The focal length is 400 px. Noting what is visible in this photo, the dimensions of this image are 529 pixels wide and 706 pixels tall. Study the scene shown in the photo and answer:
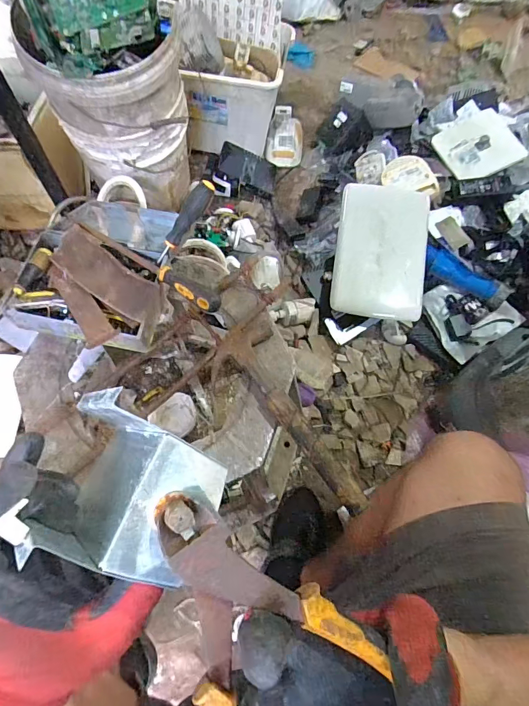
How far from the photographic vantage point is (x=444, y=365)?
0.97m

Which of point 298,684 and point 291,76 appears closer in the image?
point 298,684

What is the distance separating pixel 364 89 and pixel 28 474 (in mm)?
1452

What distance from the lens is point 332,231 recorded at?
1115mm

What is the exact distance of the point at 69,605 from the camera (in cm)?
22.2

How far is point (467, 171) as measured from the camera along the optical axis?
1031 millimetres

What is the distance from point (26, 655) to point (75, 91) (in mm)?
861

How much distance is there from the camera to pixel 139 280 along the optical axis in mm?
583

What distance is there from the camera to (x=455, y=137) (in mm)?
1056

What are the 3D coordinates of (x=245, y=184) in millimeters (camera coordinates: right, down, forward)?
(-56, -502, 1191)

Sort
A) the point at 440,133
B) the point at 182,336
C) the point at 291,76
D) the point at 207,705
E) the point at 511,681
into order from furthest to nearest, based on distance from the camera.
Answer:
1. the point at 291,76
2. the point at 440,133
3. the point at 182,336
4. the point at 511,681
5. the point at 207,705

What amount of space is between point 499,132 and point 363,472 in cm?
92.8

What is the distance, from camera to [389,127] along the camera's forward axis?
1.21 metres

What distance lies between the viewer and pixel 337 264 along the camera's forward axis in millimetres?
971

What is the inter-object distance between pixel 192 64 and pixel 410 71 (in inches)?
34.17

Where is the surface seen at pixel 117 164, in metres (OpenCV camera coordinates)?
(-0.339, -0.434, 0.923)

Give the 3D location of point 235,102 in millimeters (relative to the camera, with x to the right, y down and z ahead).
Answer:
(-81, -699, 1115)

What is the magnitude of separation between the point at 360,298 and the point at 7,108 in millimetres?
832

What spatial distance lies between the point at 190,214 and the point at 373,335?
2.013 feet

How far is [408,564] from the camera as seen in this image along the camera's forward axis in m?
0.47

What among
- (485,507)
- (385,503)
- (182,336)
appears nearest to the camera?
(485,507)

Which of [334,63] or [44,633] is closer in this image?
[44,633]

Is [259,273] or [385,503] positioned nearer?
[385,503]
